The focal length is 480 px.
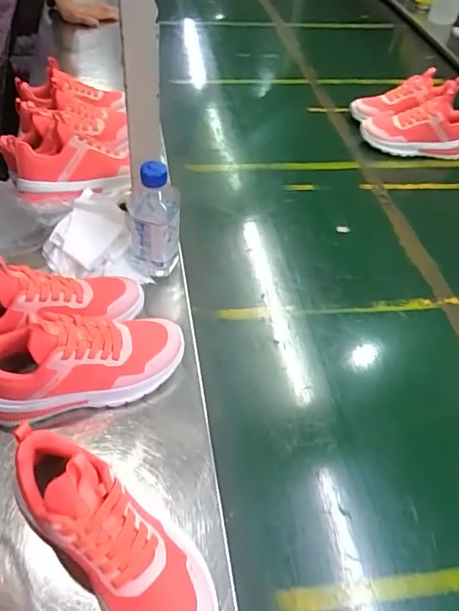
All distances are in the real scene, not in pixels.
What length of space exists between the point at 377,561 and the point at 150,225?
0.45 meters

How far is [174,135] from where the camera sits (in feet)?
3.43

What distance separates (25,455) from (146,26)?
443 mm

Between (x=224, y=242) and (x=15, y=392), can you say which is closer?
(x=15, y=392)

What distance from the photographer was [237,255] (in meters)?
0.75

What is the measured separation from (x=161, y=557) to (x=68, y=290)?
0.984ft

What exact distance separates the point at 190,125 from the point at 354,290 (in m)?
0.55

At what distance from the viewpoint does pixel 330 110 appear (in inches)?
41.97

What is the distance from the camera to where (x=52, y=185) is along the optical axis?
0.66 m

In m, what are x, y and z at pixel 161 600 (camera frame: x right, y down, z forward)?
(-0.054, 0.236, 0.384)

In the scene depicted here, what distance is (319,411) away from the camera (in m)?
0.60

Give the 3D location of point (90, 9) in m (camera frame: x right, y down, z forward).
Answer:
(-0.347, -0.734, 1.187)

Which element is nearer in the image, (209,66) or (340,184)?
(340,184)

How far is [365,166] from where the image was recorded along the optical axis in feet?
3.08

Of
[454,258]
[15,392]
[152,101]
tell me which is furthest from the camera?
[454,258]

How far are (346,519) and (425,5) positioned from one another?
143.1 centimetres

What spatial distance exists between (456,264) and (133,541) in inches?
43.54

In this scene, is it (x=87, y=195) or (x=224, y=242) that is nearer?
(x=87, y=195)

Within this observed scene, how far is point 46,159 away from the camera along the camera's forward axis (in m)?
0.66

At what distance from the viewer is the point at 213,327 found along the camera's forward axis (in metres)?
0.66

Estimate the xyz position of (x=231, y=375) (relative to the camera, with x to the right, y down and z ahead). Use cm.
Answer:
(0.2, 8.9, 61.8)

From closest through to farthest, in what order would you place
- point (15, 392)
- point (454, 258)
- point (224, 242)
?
1. point (15, 392)
2. point (224, 242)
3. point (454, 258)

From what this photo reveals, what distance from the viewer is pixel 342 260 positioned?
772mm
